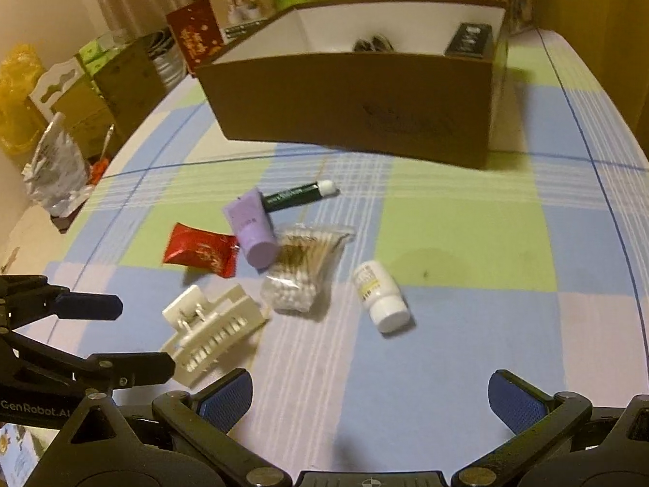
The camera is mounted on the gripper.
Actual length of the small bottle @ (378, 290), please. Measure in cm. Tell me briefly. Answer: around 5.4cm
Find the distance between the box @ (294, 83) and the camera. Measure in cm. Tell me briefly. Answer: Depth: 31.5cm.
Set the gripper width for the small bottle @ (378, 290): how wide is it? Measure in cm. Answer in a sentence. Answer: My estimate is 2.7cm.
Tell me how far it is between the small bottle @ (378, 290) and the box @ (294, 83). Measure in cm. Tell me briefly. Answer: About 23.0cm, straight-line.
